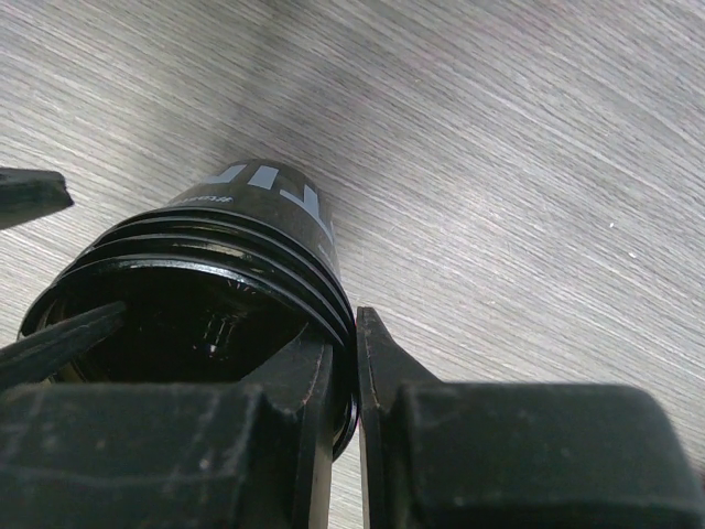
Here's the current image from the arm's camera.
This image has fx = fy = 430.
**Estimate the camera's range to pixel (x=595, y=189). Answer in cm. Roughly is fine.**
~21 centimetres

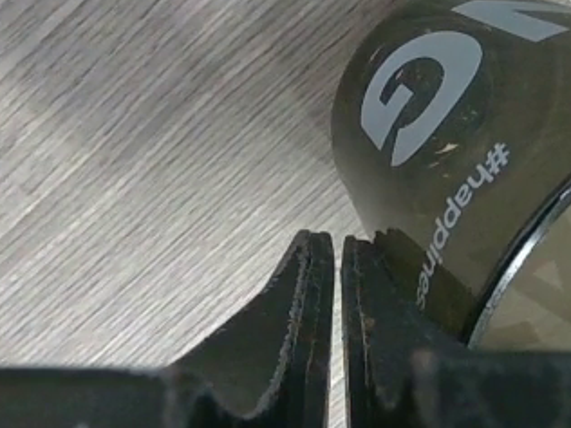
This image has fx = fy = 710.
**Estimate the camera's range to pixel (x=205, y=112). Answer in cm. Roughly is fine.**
~17 centimetres

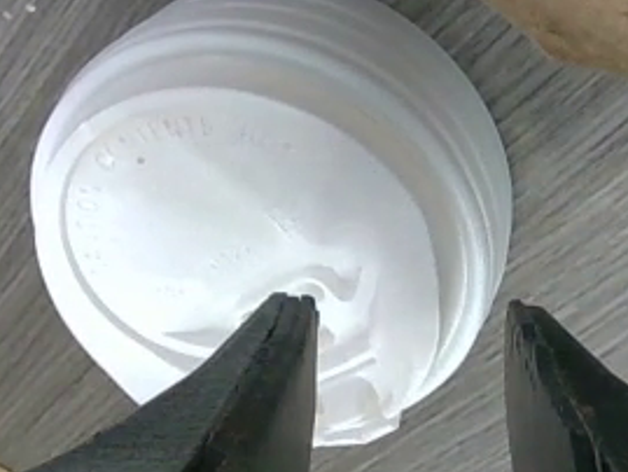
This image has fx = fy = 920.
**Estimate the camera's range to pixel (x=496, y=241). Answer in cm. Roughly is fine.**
~17 centimetres

